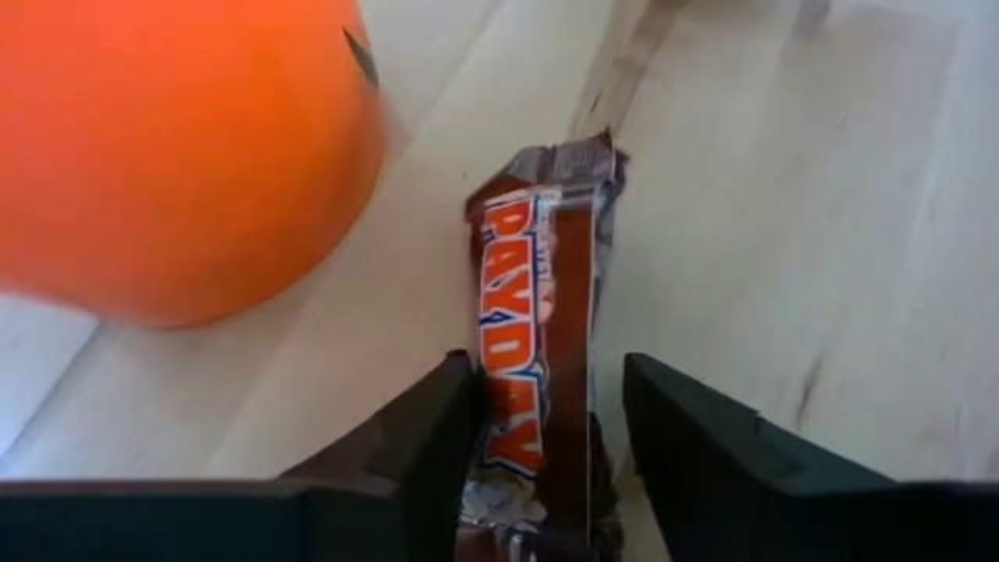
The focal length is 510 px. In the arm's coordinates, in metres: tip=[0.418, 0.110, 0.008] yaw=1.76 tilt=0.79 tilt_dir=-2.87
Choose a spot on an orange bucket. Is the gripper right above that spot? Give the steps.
Orange bucket: at (192, 149)
Spot straight below the gripper: (550, 374)
Error right in the picture ≈ -0.056 m
Error up in the picture ≈ 0.024 m
Picture right, in the arm's axes = (cos(yaw), sin(yaw)) = (cos(1.76), sin(1.76)) = (-0.188, 0.982)
Picture up, in the arm's axes = (-sin(yaw), cos(yaw)) = (-0.982, -0.188)
Move = error right * picture right + error up * picture up = -0.056 * (-0.188, 0.982) + 0.024 * (-0.982, -0.188) = (-0.013, -0.060) m
New position = tip + move = (0.418, 0.110) + (-0.013, -0.060) = (0.405, 0.050) m
Distance to move = sqrt((-0.013)^2 + (-0.060)^2) = 0.061 m
Lined up (within 0.02 m)? 0.061 >= 0.02, so no
